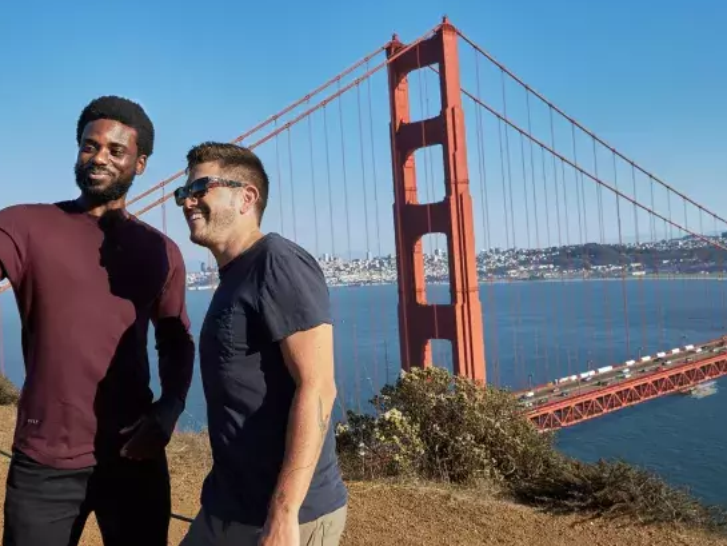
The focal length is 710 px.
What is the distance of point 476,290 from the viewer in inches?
518

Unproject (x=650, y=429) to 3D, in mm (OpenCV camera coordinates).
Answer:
(11828, 6418, 30212)

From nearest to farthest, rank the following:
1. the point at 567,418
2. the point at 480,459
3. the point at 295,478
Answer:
the point at 295,478 → the point at 480,459 → the point at 567,418

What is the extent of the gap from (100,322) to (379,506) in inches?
161

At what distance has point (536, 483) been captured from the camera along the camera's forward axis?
6158 millimetres

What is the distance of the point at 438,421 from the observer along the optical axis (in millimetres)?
7772

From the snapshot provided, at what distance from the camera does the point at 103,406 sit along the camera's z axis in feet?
5.62

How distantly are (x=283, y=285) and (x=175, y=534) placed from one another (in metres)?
3.66

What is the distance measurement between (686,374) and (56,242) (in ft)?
70.4

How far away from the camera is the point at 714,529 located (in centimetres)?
557

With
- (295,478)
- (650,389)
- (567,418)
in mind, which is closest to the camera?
(295,478)

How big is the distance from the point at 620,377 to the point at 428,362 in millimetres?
9543

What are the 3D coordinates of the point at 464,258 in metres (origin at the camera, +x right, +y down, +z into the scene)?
(1.81, -0.27, 12.85)

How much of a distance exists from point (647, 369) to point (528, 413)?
360 inches

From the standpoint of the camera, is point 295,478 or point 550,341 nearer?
point 295,478

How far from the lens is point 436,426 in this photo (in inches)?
300

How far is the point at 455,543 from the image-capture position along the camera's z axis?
15.5ft

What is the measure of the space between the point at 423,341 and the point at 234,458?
1265 centimetres

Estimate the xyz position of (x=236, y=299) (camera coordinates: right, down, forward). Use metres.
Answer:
(-0.25, 0.05, 1.36)

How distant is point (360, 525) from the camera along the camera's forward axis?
4964 millimetres

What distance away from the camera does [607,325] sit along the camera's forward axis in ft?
184

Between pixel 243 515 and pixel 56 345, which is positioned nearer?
pixel 243 515

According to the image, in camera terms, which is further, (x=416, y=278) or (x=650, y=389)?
(x=650, y=389)
